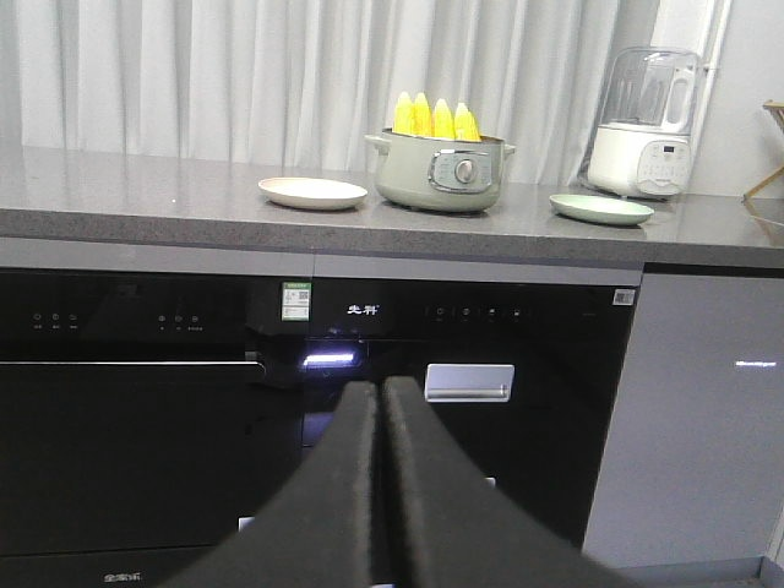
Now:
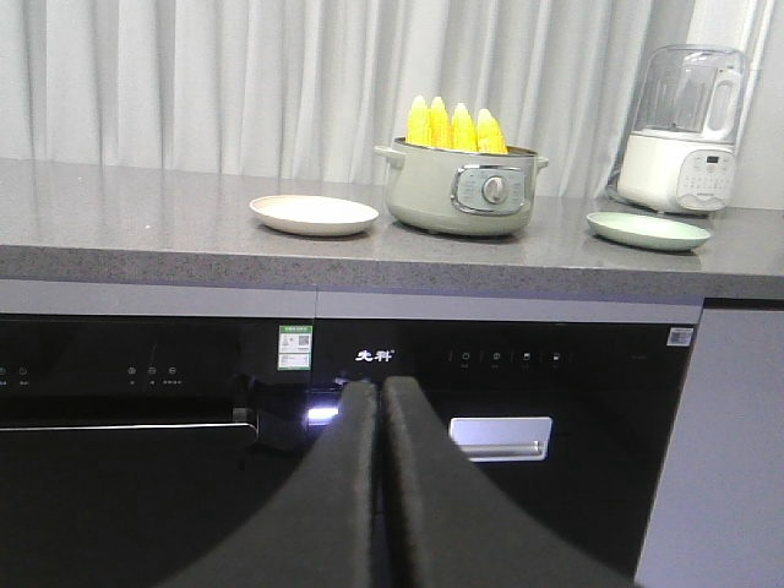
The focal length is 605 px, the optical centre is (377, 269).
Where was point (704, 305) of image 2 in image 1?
[644, 270]
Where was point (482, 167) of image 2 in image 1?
[455, 152]
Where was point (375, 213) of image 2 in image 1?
[364, 192]
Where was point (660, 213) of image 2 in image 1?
[623, 197]
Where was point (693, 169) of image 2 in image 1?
[652, 158]
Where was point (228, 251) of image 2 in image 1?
[241, 219]
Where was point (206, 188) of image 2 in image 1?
[219, 173]
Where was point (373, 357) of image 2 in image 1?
[361, 310]
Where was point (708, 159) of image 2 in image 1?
[665, 149]
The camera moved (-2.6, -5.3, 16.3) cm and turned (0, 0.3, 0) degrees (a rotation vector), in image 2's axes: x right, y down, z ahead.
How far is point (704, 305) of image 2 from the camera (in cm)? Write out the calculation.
Same point in image 1: (644, 270)
Lens distortion: small
With the camera's turn undone = (644, 270) rotated by (0, -0.3, 0) degrees = (640, 270)
Shift in x = 640 − 704 = -64 px
Pixels from centre = 640 − 377 = 263 px
Depth = (focal length × move right − pixels from centre × move ahead) / shift = (605 × (-2.6) − 263 × 16.3) / (-64) = (-1573 − 4286.9) / (-64) = -5859.9 / (-64) = 91.6 cm
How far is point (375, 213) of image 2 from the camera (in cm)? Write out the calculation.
Same point in image 1: (364, 192)
Lens distortion: small
With the camera's turn undone = (364, 192) rotated by (0, -0.3, 0) degrees = (361, 192)
Shift in y = 192 − 213 = -21 px
Pixels from centre = 192 − 269 = -77 px
Depth = (focal length × move down − pixels from centre × move ahead) / shift = (605 × (-5.3) − (-77) × 16.3) / (-21) = (-3206.5 − (-1255.1)) / (-21) = -1951.4 / (-21) = 92.9 cm
